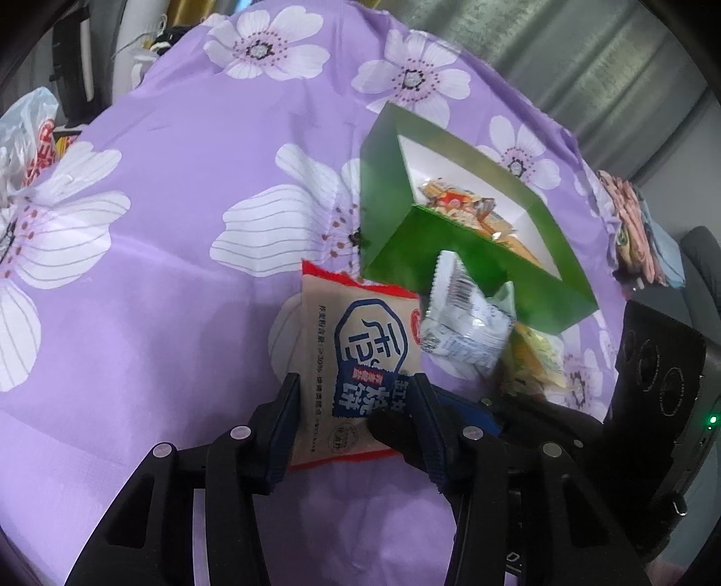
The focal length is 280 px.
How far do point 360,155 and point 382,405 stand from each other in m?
0.260

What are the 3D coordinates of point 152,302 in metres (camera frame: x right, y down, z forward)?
(-0.106, -0.003, 0.115)

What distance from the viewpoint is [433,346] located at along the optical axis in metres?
0.165

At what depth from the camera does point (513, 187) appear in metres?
0.317

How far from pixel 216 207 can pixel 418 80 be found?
1.533 feet

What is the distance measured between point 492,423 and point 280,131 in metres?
0.288

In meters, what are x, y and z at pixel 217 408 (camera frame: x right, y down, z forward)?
(-0.063, 0.045, 0.108)

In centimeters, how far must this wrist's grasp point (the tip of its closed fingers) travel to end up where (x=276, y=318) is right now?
5.4

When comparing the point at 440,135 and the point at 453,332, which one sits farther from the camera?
the point at 440,135

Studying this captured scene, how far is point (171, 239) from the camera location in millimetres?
134

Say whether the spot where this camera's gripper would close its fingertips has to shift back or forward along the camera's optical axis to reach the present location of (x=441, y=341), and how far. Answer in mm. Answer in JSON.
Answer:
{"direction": "forward", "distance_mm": 31}

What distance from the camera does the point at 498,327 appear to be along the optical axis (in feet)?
0.508

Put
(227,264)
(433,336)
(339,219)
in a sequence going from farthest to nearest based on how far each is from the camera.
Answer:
(339,219) > (433,336) > (227,264)

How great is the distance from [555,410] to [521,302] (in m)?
0.113

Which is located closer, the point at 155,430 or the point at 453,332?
the point at 155,430

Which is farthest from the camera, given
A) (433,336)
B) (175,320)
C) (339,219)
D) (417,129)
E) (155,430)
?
(417,129)

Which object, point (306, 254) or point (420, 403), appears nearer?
point (420, 403)

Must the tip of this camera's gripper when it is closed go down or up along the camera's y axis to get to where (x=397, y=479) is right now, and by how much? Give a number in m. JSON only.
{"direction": "down", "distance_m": 0.055}

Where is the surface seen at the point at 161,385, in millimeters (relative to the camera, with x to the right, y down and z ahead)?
(-89, 35, 99)

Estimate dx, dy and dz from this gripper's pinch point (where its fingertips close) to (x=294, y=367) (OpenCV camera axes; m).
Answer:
(-0.032, -0.005, 0.005)

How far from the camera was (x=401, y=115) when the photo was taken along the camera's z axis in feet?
0.813

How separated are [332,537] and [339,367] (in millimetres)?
84

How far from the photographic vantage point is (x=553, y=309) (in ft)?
0.738

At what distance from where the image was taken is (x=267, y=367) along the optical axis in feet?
0.428

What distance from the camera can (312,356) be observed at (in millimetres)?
107

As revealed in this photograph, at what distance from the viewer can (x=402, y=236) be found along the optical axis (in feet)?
0.510

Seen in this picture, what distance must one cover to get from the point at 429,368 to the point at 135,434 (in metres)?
0.171
